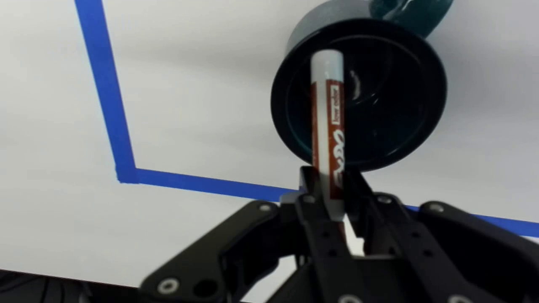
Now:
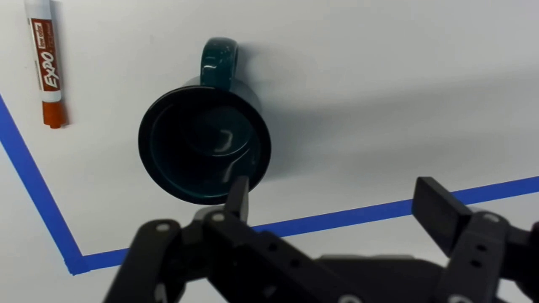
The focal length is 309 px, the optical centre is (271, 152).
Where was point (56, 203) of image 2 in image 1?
[125, 107]
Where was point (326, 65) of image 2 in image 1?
[505, 51]
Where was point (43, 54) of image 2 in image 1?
out of view
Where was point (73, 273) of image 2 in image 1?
[121, 181]
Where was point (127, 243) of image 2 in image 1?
[189, 171]
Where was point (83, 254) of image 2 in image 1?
[137, 166]
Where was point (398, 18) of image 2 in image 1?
out of view
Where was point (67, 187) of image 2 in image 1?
[142, 95]
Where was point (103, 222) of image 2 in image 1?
[169, 142]
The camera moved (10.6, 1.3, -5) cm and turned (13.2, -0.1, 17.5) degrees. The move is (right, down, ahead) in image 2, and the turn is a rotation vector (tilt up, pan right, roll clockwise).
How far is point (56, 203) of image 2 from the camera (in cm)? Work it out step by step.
Same point in image 1: (125, 107)
Lens distortion: small
Corrected for the turn = (125, 107) rotated by (-13.2, 0.1, -17.5) degrees = (128, 224)
Shift in x = 128 - 56 = 72 px
Pixels from centre = 128 - 271 = -143 px
Depth = (focal length * move right - pixels from centre * move ahead) / shift = (309 * 10.6 - (-143) * (-5)) / 72 = (3275.4 - 715) / 72 = 2560.4 / 72 = 35.6 cm
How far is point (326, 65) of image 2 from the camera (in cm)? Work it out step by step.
Same point in image 1: (505, 51)
Lens distortion: small
Corrected for the turn = (505, 51) rotated by (-13.2, 0.1, -17.5) degrees = (462, 64)
Shift in x = 462 - 326 = 136 px
Pixels from centre = 462 - 271 = 191 px
Depth = (focal length * move right - pixels from centre * move ahead) / shift = (309 * 10.6 - 191 * (-5)) / 136 = (3275.4 - (-955)) / 136 = 4230.4 / 136 = 31.1 cm
